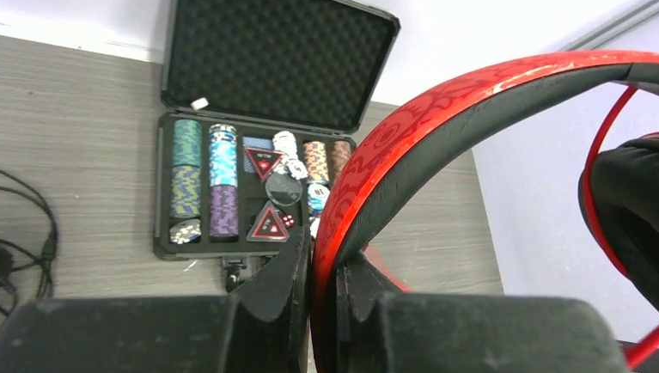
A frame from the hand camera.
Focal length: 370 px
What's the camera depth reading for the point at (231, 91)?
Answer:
Approximately 57.1 centimetres.
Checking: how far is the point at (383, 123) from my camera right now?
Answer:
Approximately 10.7 centimetres.
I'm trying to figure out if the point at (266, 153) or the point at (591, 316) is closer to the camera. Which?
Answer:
The point at (591, 316).
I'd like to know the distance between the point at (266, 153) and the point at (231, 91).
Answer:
Approximately 10.8 centimetres.
